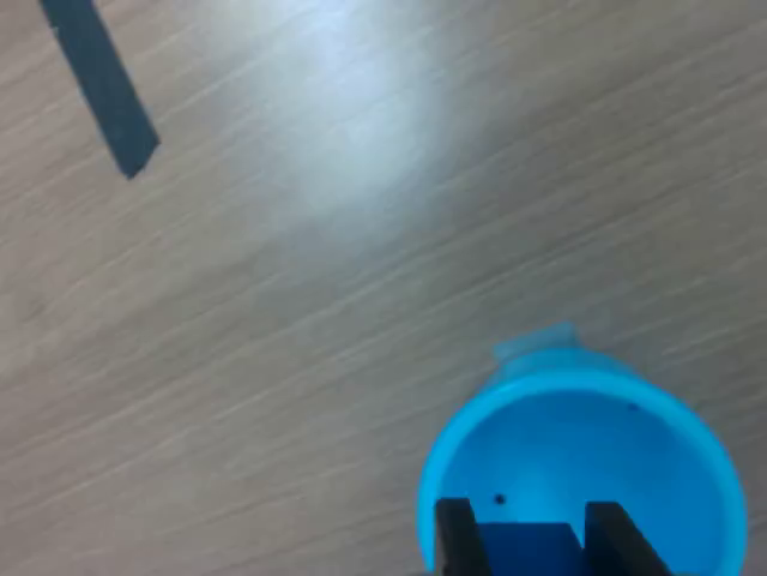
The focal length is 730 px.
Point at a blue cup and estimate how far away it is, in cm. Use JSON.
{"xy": [566, 431], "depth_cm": 29.5}
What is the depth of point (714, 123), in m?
0.28
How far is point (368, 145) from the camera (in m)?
0.30
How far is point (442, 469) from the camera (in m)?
0.23
